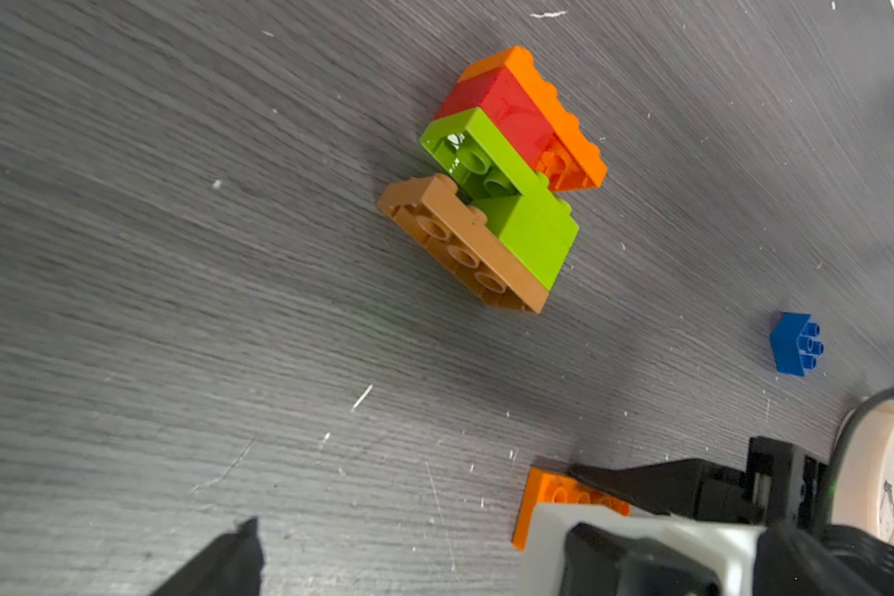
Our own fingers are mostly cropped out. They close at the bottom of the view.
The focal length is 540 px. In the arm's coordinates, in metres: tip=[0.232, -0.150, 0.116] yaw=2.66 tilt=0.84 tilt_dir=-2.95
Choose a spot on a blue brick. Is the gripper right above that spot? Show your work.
Blue brick: pixel (793, 345)
Where the gripper would land: (285, 434)
Gap right in the picture ≈ 0.353 m
Gap up in the picture ≈ 0.000 m
Picture right, in the arm's axes = (cos(yaw), sin(yaw)) = (cos(2.66), sin(2.66)) = (-0.886, 0.463)
Picture up, in the arm's axes = (-sin(yaw), cos(yaw)) = (-0.463, -0.886)
Move = gap right * picture right + gap up * picture up = 0.353 * (-0.886, 0.463) + 0.000 * (-0.463, -0.886) = (-0.313, 0.163) m
New position = tip + move = (0.232, -0.150) + (-0.313, 0.163) = (-0.081, 0.013) m
Length of the move = sqrt((-0.313)^2 + 0.163^2) = 0.353 m
Lined up (within 0.02 m)? 0.353 >= 0.02, so no
